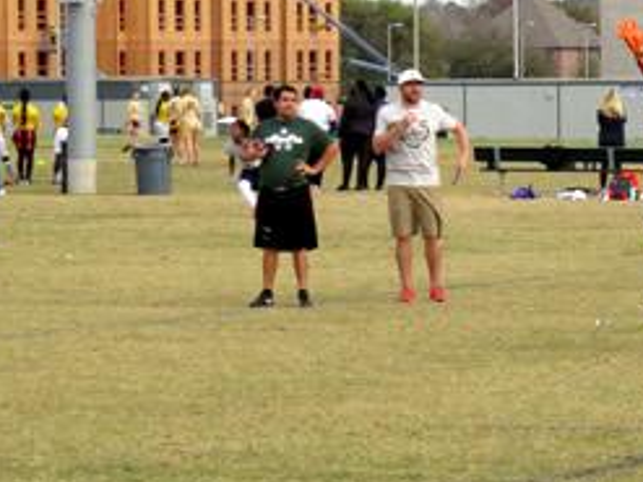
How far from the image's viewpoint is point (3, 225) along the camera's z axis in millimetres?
37591

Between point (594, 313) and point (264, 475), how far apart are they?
973 cm

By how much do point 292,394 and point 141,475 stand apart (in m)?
3.63

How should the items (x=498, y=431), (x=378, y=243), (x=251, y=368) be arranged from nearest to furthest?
(x=498, y=431)
(x=251, y=368)
(x=378, y=243)

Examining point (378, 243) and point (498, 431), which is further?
point (378, 243)

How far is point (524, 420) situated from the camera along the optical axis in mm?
16339

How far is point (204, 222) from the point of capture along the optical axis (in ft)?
125

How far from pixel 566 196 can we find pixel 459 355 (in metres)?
24.4

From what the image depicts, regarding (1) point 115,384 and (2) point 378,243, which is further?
(2) point 378,243

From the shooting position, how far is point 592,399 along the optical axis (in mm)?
17348

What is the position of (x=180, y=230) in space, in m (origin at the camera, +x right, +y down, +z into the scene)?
(-1.59, -0.12, 36.51)

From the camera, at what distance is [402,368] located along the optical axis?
19.3 meters

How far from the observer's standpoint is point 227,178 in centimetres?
5399

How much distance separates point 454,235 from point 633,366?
15799 mm

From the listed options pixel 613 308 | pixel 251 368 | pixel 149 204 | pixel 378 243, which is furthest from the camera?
pixel 149 204

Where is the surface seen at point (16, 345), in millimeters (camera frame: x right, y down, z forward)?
(-1991, 681, 21222)

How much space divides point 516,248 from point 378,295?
713 cm

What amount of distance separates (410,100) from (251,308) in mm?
1990

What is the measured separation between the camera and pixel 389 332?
21983mm

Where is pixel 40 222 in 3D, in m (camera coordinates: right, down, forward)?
(-3.32, -0.22, 38.26)

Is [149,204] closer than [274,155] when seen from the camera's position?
No

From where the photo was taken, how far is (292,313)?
77.9 feet

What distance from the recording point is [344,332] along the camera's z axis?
2201 cm
